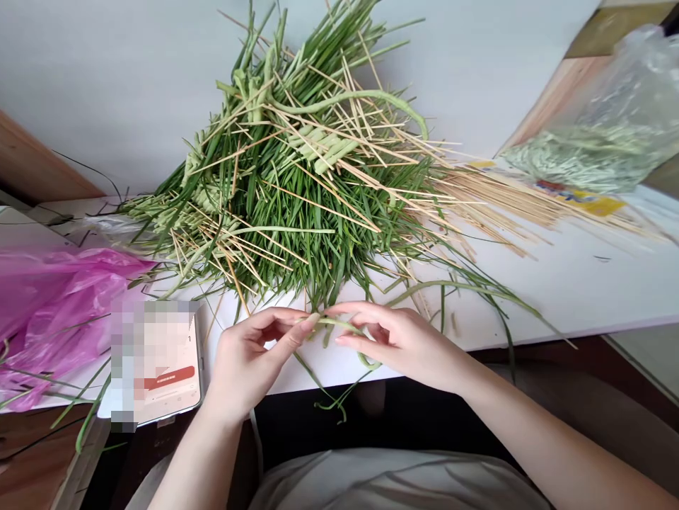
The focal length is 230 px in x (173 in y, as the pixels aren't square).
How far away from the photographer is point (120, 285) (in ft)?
1.031

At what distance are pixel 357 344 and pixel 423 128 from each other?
370 mm

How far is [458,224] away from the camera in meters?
0.450

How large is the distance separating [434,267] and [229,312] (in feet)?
1.093

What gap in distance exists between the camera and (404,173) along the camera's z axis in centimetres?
38.3

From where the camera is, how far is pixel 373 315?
0.214 metres

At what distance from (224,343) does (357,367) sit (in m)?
0.162

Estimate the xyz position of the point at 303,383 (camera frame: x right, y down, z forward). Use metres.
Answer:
(-0.042, 0.200, 0.256)

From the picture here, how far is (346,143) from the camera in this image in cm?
29.1

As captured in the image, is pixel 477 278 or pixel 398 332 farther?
pixel 477 278

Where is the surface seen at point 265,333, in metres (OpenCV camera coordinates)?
(-0.079, 0.112, 0.235)

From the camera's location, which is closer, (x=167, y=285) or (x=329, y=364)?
(x=329, y=364)

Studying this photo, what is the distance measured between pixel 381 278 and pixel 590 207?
18.29 inches

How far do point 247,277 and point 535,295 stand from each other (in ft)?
1.411

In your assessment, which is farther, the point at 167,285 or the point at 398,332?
the point at 167,285

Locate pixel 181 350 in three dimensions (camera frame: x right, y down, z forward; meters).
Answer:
(-0.199, 0.159, 0.268)

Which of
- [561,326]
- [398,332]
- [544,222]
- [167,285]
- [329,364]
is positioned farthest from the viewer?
[544,222]

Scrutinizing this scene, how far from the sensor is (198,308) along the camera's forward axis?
31.6cm

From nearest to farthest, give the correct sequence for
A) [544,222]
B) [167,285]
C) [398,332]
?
[398,332] < [167,285] < [544,222]

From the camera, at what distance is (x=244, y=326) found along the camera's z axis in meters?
0.195

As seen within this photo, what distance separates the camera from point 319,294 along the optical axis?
335mm

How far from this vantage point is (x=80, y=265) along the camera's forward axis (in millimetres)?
312

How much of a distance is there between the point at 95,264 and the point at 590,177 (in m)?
0.936
